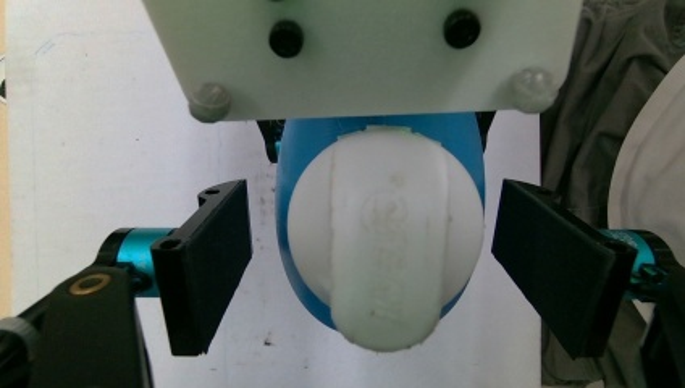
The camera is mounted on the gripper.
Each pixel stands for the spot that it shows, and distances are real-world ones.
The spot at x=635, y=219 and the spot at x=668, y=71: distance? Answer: ~0.142 m
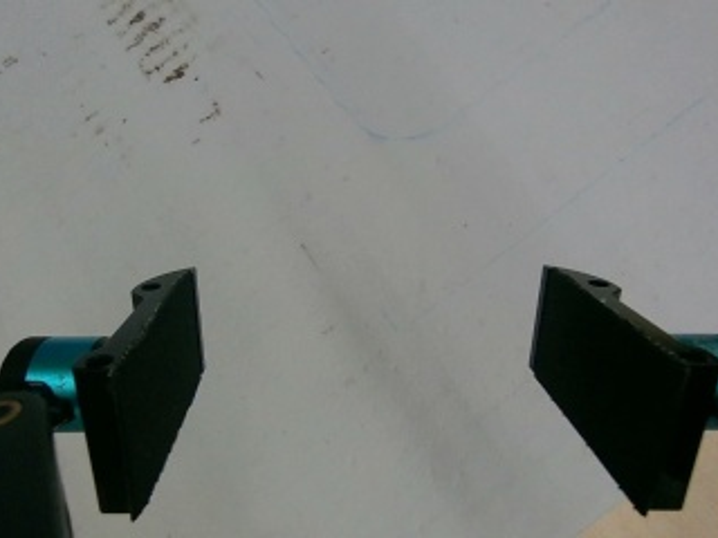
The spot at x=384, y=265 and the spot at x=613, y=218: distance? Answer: ~0.119 m
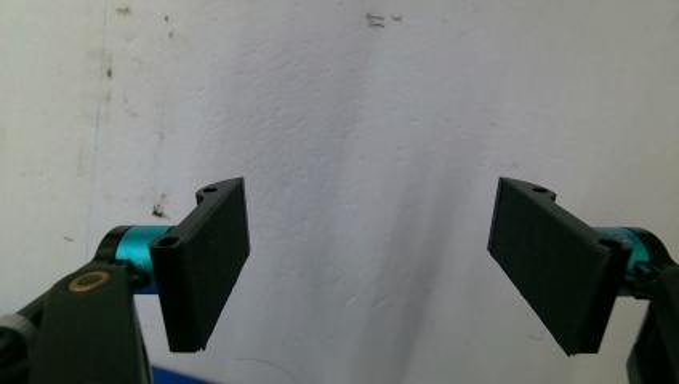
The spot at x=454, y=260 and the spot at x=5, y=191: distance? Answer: ~0.247 m
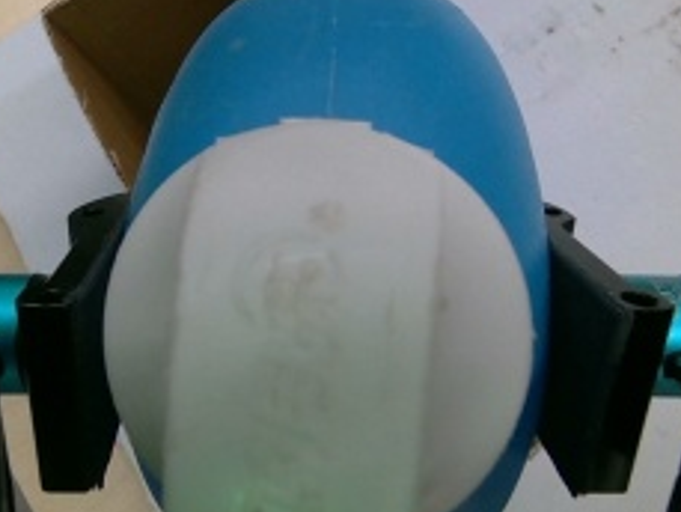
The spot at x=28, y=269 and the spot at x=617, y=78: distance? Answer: ~0.402 m
